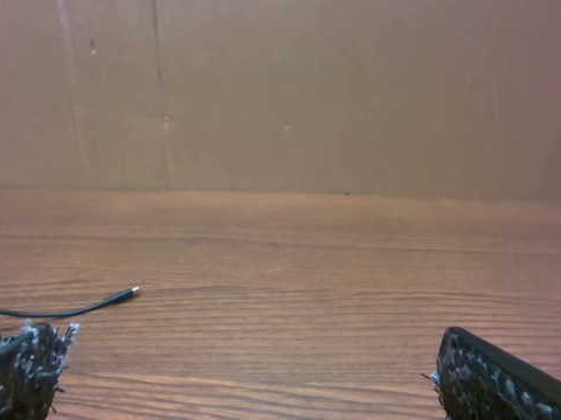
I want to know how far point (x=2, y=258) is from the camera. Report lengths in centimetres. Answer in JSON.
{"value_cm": 43.3}
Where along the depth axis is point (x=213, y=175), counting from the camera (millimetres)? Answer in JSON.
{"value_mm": 618}
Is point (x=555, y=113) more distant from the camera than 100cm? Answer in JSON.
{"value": false}
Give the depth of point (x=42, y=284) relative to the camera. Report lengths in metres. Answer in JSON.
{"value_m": 0.394}
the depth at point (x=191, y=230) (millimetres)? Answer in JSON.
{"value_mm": 506}
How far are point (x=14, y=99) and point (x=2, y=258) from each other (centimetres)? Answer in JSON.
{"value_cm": 27.8}
